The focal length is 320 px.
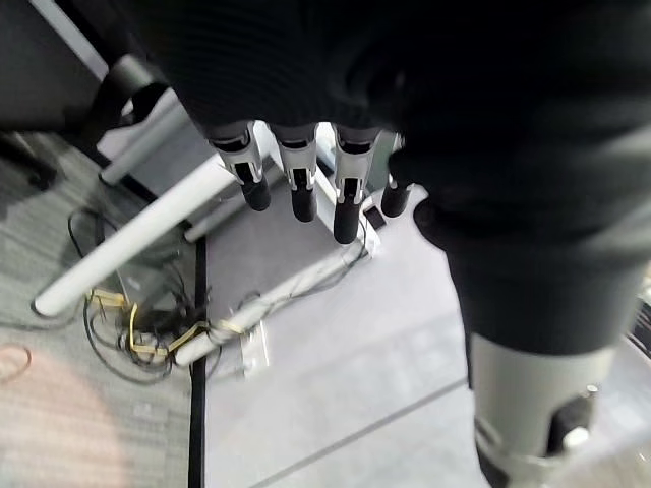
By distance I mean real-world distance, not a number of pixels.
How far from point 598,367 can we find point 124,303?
0.94 m

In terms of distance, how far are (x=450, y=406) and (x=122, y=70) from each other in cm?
81.9

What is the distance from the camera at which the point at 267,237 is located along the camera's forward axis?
1.10 meters

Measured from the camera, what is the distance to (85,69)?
0.68m

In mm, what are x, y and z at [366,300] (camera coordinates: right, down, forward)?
(87, 93, 786)

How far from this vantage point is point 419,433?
0.57m

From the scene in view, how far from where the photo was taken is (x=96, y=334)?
0.72 meters

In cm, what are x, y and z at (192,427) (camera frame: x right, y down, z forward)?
(-34.4, 40.7, 78.7)

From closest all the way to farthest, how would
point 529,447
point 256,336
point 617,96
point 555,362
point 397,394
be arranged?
point 617,96
point 555,362
point 529,447
point 397,394
point 256,336

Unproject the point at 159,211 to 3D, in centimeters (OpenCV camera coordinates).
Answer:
(-34.0, -10.2, 62.5)

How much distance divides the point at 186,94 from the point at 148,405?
2.821ft

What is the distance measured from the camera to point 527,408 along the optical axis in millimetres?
82

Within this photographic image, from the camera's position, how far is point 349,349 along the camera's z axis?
2.386ft

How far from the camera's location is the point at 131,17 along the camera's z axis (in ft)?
0.20

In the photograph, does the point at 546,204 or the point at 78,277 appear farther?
the point at 78,277

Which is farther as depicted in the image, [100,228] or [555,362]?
[100,228]

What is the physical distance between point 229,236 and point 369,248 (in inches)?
24.29

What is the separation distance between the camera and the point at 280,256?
3.310 feet

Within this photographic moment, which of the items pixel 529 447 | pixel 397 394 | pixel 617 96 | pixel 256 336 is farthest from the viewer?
pixel 256 336

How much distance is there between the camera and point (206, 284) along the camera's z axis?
1075 mm

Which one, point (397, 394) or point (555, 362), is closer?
point (555, 362)

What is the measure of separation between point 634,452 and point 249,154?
644mm

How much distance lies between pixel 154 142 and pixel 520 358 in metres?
1.20
